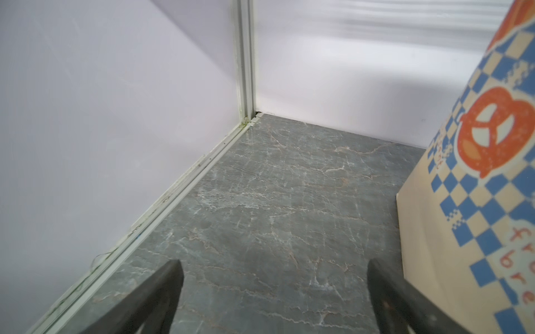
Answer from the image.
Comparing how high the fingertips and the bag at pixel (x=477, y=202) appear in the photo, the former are lower.
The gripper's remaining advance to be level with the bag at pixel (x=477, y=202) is 3.2 centimeters.
